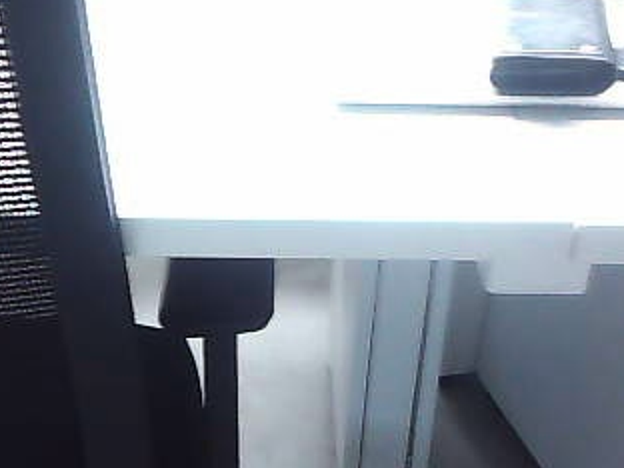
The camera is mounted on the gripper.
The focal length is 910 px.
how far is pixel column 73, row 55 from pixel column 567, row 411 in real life That's roughly 119.7 cm.
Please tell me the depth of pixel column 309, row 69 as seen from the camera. The depth is 72.5 cm.
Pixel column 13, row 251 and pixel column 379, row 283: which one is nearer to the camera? Pixel column 13, row 251 is in front.
